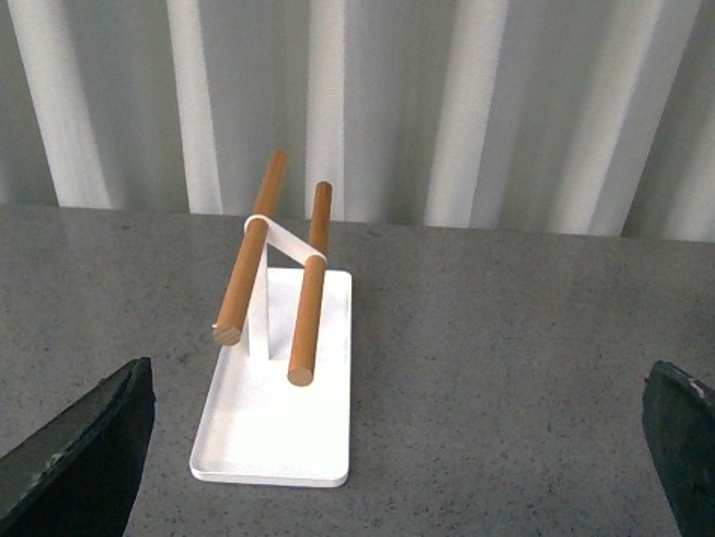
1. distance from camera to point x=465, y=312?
It's about 578 mm away.
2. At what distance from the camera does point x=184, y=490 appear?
Point x=184, y=490 sits about 393 mm away.
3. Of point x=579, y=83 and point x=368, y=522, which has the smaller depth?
Point x=368, y=522 is closer.
